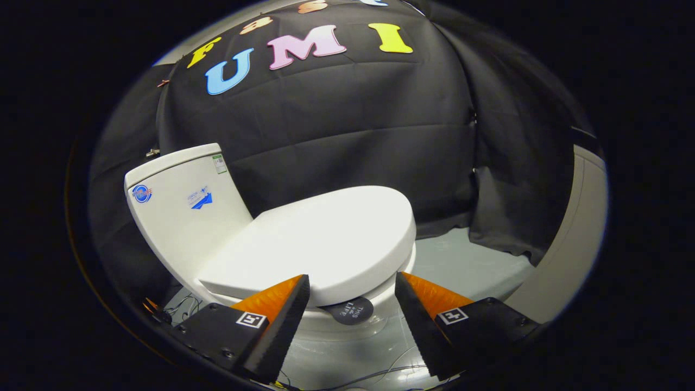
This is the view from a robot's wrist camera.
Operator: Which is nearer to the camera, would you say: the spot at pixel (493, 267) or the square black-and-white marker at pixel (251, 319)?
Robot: The square black-and-white marker at pixel (251, 319) is nearer.
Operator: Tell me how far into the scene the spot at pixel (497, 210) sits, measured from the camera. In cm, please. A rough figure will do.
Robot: Estimated at 64 cm.
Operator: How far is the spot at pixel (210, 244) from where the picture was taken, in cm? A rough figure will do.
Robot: Depth: 29 cm.
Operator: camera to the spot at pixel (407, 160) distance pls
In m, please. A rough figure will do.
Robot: 0.71 m or so.
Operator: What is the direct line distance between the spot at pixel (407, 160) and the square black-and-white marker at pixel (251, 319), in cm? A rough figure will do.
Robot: It's about 76 cm.
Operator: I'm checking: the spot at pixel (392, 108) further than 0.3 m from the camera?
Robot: yes
